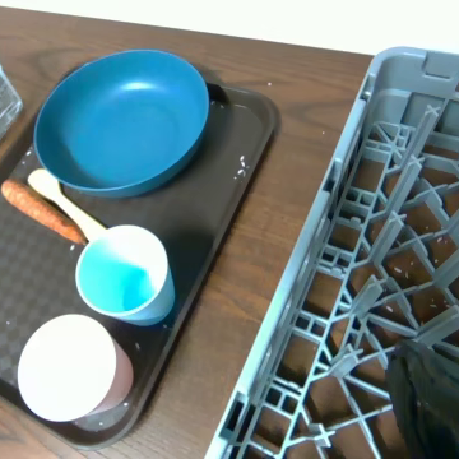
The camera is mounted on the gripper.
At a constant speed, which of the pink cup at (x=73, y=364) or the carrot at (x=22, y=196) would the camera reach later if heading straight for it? the carrot
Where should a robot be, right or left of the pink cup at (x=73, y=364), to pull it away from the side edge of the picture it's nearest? right
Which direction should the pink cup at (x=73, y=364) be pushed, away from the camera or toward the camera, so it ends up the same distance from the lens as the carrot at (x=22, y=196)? away from the camera
